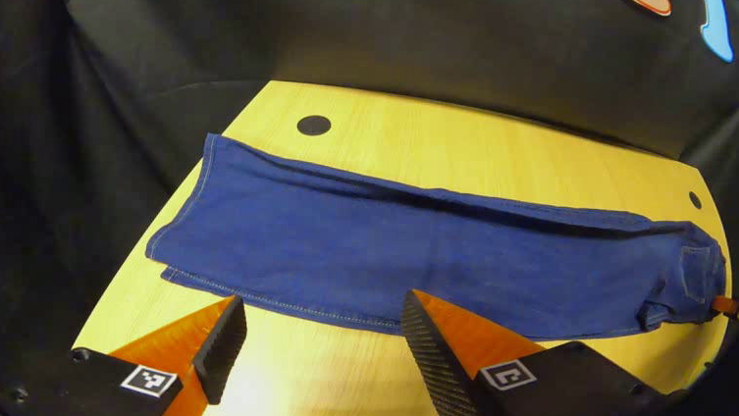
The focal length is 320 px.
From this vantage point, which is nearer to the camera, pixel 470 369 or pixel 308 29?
pixel 470 369

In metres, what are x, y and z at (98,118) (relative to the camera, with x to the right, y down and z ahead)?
(-0.582, -0.207, 0.465)

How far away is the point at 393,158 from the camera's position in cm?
42.2

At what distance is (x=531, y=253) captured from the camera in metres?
0.338

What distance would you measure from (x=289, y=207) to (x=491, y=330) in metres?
0.290

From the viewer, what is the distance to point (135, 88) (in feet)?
1.599

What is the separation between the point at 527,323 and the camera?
0.286 meters

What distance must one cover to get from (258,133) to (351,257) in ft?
0.868

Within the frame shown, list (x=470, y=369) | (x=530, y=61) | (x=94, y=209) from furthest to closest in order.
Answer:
1. (x=94, y=209)
2. (x=530, y=61)
3. (x=470, y=369)

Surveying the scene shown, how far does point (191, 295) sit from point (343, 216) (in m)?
0.196

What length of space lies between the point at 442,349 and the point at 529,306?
0.256 meters

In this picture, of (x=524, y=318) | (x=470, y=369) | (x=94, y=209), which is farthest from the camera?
(x=94, y=209)

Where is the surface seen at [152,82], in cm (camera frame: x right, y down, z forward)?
(-44.7, -29.0, 48.9)

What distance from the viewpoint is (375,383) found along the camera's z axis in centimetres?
24.5

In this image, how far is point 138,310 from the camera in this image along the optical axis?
10.07 inches

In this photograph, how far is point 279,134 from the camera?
440mm

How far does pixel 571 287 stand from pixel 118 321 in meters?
0.515

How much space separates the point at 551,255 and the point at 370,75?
1.358ft

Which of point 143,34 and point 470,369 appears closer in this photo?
point 470,369

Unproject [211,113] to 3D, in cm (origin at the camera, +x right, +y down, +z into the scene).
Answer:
(-33.5, -22.7, 58.0)

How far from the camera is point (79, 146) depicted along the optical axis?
44.8 centimetres

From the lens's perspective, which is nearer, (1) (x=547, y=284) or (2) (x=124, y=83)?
(1) (x=547, y=284)

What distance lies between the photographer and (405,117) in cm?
47.8
